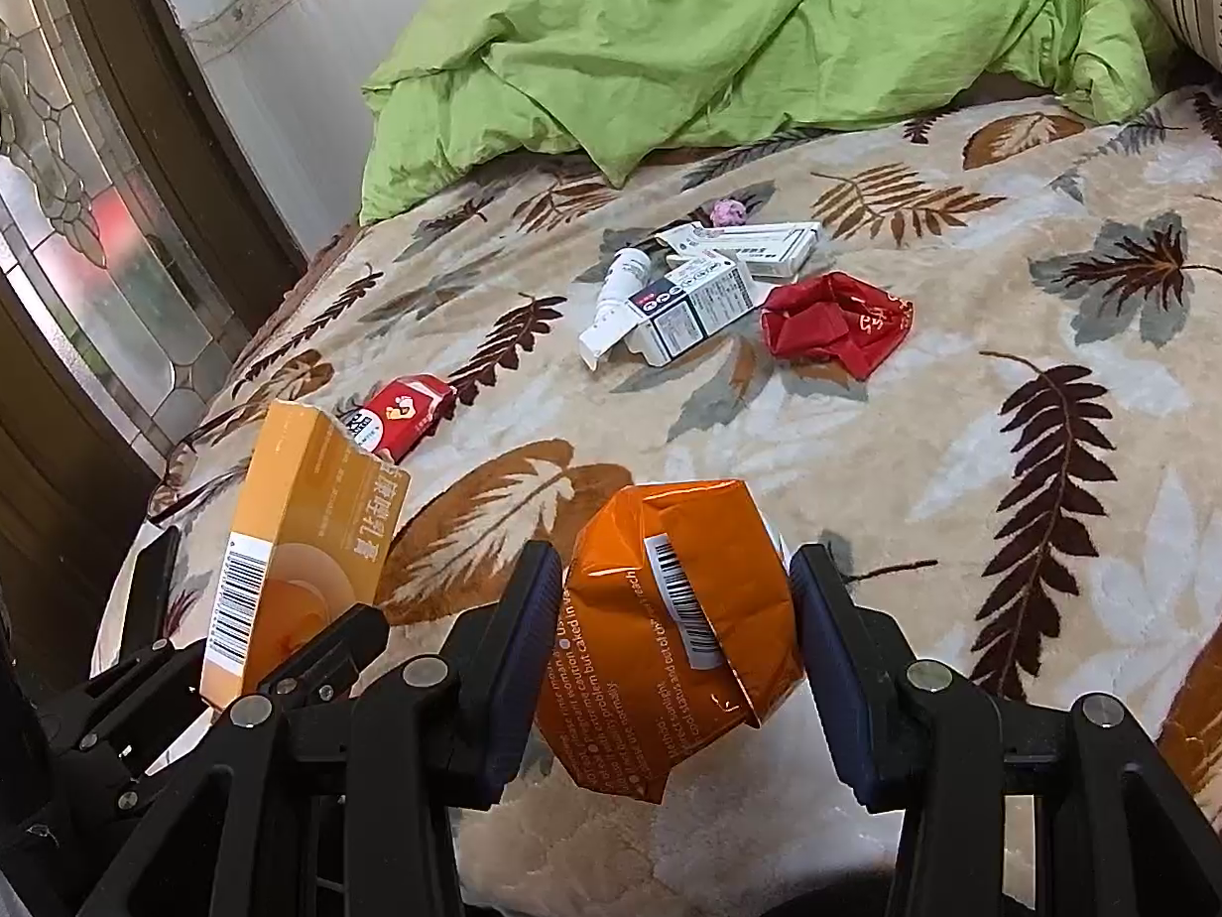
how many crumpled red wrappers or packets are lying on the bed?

there are two.

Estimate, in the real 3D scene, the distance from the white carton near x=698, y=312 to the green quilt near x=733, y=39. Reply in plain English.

I'd say 38.2 centimeters.

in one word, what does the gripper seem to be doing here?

tidying

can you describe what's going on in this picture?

a black gripper is holding or closing in on a crumpled orange packet with a barcode, over a bed with a leaf-patterned cover. an orange box, some red wrappers, white boxes and a small white bottle are scattered around on the bed. there's green bedding at the back and a patterned glass panel on the left.

